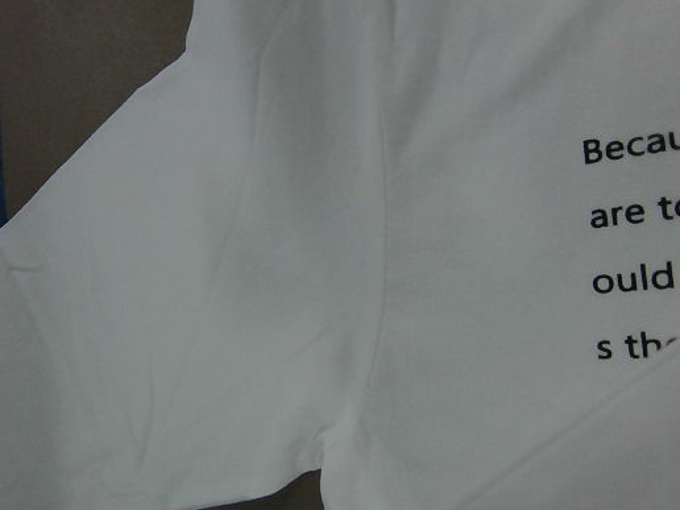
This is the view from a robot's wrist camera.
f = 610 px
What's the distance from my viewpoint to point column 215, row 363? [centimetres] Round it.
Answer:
about 29 cm
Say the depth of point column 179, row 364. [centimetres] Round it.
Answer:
about 30 cm
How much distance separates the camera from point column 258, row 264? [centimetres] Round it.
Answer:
about 28 cm
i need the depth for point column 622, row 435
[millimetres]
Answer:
about 201 mm
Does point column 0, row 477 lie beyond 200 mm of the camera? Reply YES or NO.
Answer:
YES
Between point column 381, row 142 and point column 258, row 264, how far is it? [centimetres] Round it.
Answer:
about 8 cm
